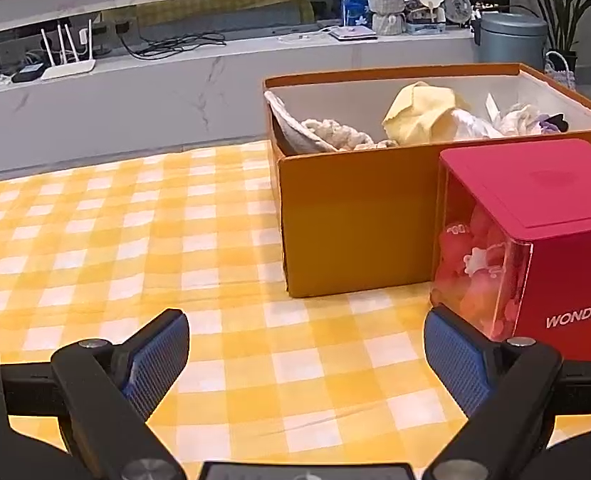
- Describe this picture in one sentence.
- A two-fingered gripper is over a table with a yellow and white checked cloth, facing an open brown box of crumpled cloths and a red box with a clear window.
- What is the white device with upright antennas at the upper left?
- It looks like a wireless router.
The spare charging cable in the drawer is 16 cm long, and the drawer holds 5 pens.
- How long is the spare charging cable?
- 16 cm
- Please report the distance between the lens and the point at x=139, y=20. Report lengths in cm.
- I'd estimate 181.0 centimeters.
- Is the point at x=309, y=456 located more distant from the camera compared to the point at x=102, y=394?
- Yep.
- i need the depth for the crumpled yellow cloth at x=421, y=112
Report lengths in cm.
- Roughly 42.4 centimeters.
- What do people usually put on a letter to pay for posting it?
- A postage stamp
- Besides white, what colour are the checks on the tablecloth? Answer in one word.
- Yellow
